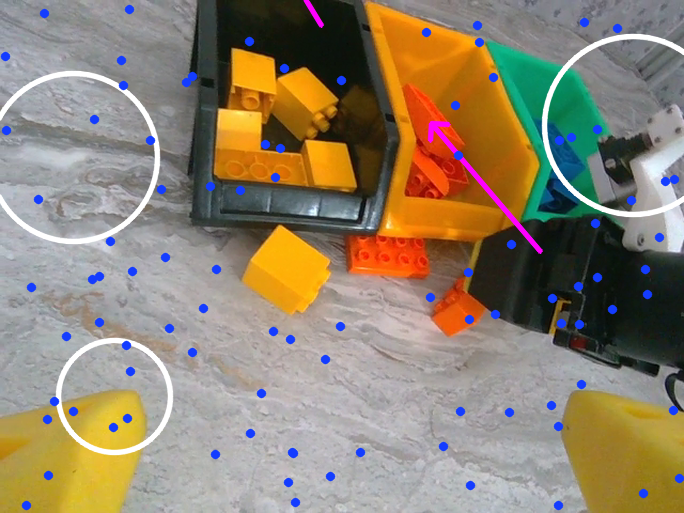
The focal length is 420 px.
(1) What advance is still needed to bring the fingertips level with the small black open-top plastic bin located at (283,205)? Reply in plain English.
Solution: Depth-wise, along the approach, the small black open-top plastic bin located at (283,205) lies in front of the fingers by 7.0 inches.
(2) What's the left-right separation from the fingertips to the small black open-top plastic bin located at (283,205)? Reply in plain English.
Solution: The arm's lateral step to align the jaws with the small black open-top plastic bin located at (283,205) is 1.7 inches to the left.
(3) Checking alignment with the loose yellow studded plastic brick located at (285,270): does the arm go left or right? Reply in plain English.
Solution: Compared with the jaws, the loose yellow studded plastic brick located at (285,270) is off to the left.
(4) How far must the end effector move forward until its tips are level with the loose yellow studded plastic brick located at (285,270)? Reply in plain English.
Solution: The forward offset of the loose yellow studded plastic brick located at (285,270) from the gripper's fingertips along the approach axis is 5.8 inches.
